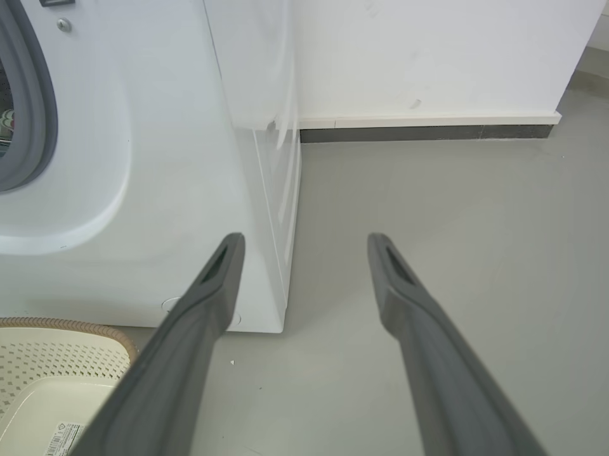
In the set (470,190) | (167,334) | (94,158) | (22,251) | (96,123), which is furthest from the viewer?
(470,190)

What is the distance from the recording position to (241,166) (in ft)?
0.831

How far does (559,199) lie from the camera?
683 millimetres

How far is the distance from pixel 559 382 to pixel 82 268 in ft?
2.207

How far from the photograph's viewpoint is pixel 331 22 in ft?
2.223

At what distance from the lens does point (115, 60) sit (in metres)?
0.193

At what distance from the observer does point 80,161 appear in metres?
0.278

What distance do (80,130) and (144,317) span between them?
319mm

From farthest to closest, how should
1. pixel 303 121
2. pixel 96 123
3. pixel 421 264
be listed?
pixel 303 121 → pixel 421 264 → pixel 96 123

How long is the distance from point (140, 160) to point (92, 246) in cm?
15.5

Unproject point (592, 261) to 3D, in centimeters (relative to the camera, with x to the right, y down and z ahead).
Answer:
(54.2, 6.3, 57.1)

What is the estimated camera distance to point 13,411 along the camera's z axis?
17.49 inches

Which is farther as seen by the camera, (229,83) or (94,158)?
(94,158)

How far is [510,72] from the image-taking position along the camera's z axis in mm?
721

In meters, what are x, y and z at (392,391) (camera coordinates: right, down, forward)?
(0.127, 0.238, 0.451)

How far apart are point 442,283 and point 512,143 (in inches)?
20.76

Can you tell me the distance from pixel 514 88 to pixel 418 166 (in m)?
0.293

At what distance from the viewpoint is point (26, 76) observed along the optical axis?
0.714 ft

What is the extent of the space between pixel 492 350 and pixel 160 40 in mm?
569

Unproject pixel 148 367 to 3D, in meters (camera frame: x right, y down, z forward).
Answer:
(-0.032, 0.029, 0.064)

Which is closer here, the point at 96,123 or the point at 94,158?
the point at 96,123

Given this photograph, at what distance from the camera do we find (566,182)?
71.7cm

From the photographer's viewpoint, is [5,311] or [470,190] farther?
[470,190]
